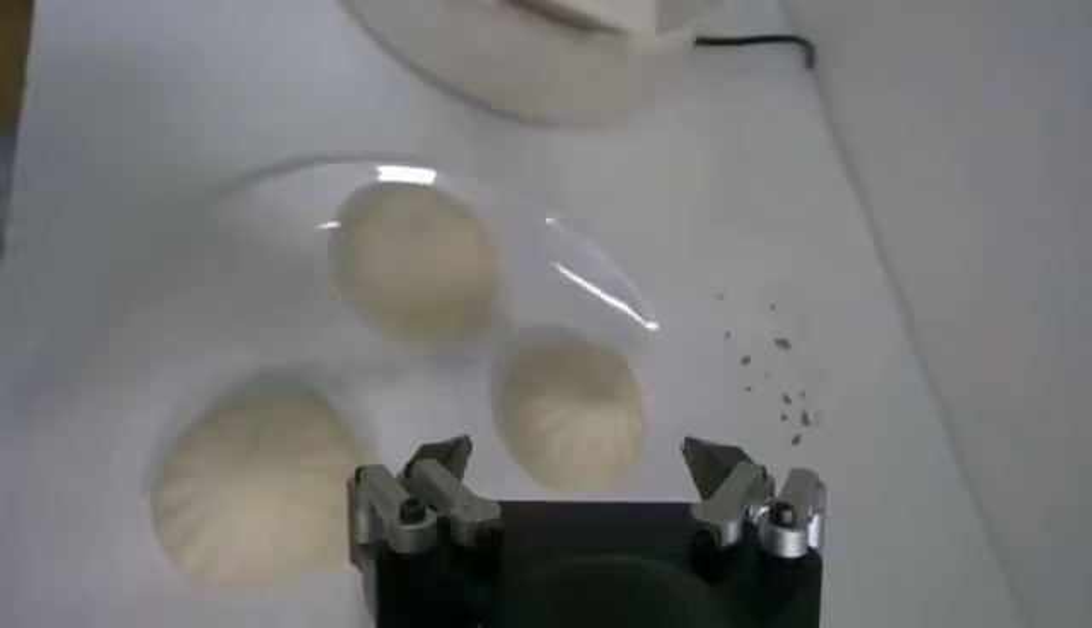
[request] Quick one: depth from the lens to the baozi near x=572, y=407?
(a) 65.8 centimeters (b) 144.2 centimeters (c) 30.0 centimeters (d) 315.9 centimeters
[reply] c
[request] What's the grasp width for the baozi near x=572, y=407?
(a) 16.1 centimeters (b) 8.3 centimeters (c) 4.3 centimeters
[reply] b
